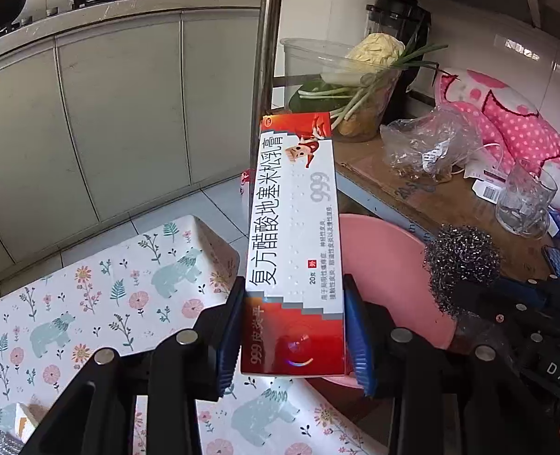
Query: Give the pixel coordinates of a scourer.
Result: (464, 259)
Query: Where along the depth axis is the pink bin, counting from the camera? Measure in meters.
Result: 0.379 meters
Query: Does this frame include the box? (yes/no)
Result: yes
